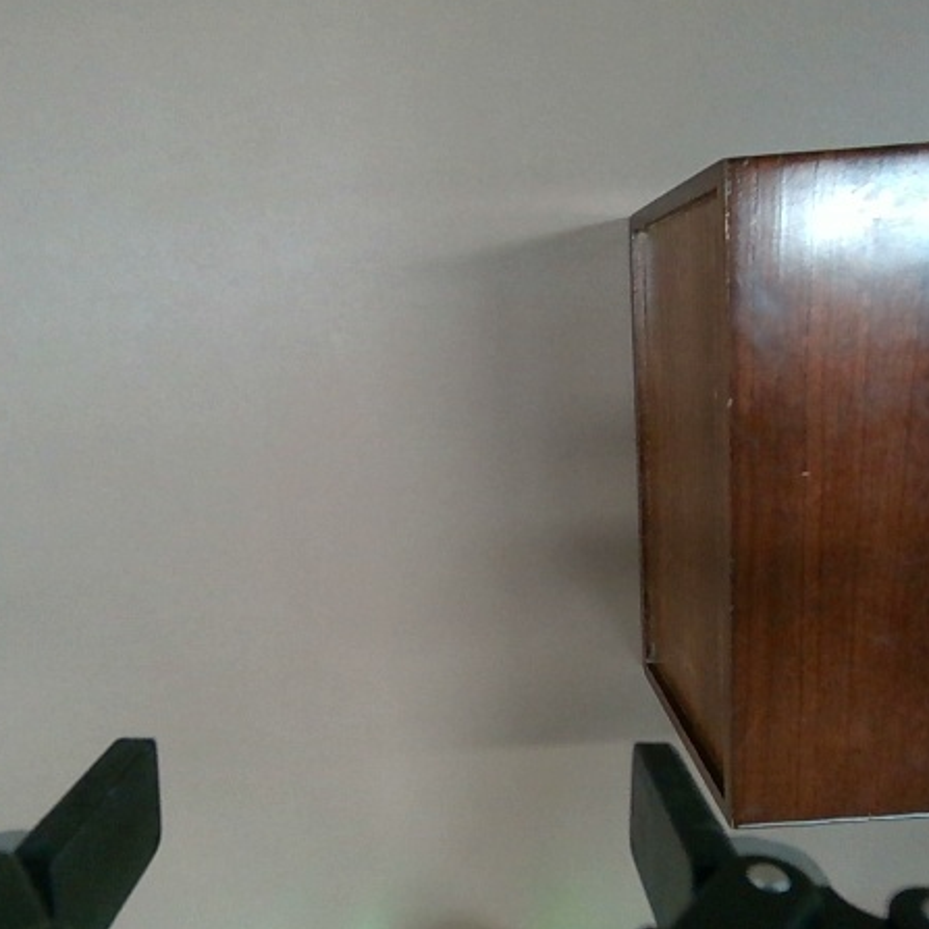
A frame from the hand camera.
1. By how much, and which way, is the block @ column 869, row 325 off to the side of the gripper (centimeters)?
Close to 21.1 cm to the right.
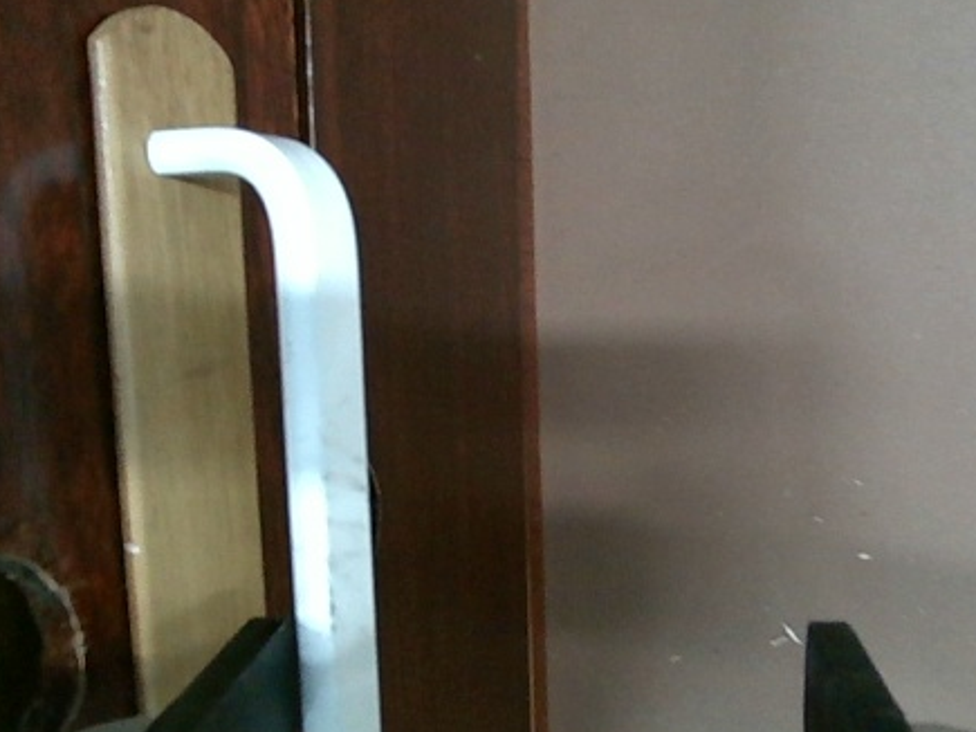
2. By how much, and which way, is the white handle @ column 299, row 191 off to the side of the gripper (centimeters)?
Close to 3.6 cm to the left.
